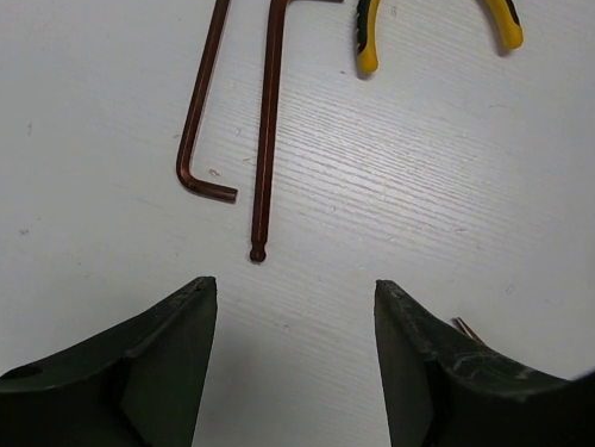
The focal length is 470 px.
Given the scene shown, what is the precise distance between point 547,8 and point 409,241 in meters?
0.176

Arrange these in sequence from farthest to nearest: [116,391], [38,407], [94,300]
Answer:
[94,300], [116,391], [38,407]

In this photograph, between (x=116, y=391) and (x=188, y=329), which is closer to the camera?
(x=116, y=391)

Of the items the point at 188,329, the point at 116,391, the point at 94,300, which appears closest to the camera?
the point at 116,391

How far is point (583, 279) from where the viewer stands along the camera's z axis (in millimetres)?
291

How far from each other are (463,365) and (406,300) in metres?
0.042

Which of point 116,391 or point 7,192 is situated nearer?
point 116,391

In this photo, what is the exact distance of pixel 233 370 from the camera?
28.4 cm

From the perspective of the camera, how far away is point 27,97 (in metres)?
0.289

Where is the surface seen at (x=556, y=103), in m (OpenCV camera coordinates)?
(0.167, -0.077, 0.296)

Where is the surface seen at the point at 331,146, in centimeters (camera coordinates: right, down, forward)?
(2.1, -4.8, 29.2)

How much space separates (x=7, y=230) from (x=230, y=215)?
135 mm

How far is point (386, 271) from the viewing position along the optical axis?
0.947 ft

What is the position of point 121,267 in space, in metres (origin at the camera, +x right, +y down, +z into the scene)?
(-0.107, 0.027, 0.285)

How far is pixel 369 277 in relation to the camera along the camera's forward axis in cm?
28.8

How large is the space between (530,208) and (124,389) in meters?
0.281

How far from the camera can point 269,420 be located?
283 mm

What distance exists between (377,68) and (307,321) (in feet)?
0.537

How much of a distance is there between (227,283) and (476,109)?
0.191 metres

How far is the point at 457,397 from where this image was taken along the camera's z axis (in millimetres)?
64

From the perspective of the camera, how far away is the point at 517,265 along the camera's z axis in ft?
0.954

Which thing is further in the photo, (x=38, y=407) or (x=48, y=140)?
(x=48, y=140)

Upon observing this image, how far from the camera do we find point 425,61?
296 millimetres
